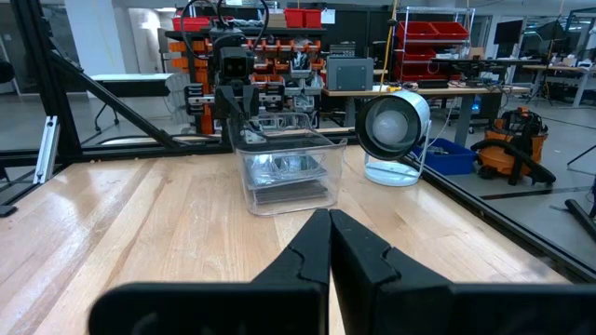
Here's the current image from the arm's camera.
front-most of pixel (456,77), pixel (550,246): pixel (550,246)
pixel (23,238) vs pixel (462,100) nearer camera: pixel (23,238)
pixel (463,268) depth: 1.1ft
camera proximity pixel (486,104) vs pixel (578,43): pixel (486,104)
